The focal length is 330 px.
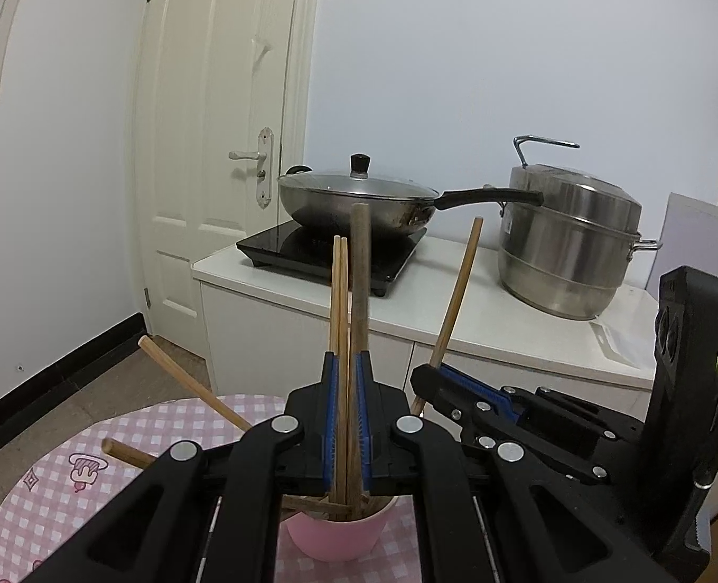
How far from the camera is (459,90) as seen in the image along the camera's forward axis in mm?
687

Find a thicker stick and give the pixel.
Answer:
(359,292)

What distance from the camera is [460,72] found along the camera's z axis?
0.666 meters

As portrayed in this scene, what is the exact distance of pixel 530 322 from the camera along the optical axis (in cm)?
46.8

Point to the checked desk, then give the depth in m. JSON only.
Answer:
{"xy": [126, 513], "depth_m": 0.043}

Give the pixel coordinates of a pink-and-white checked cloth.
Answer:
(80, 492)

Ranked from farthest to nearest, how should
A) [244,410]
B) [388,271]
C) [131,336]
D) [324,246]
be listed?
[131,336] → [324,246] → [388,271] → [244,410]

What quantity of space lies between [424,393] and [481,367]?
281 millimetres

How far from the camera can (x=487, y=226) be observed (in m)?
0.817

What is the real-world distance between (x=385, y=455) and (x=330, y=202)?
480mm

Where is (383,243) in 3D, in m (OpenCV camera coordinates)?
(0.045, -0.088, 0.590)

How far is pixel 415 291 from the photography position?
1.755 feet

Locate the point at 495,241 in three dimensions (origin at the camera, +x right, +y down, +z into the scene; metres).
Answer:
(0.371, -0.134, 0.824)

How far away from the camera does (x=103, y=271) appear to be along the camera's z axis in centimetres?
122.4

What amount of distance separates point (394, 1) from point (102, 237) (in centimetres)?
152.0

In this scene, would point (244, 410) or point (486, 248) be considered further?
point (486, 248)

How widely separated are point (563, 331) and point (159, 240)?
148.2cm

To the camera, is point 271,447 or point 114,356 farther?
point 114,356

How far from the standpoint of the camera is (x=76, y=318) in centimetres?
111.0

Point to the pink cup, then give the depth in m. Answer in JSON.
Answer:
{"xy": [339, 535], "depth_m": 0.164}

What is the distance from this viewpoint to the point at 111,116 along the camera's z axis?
1.000m
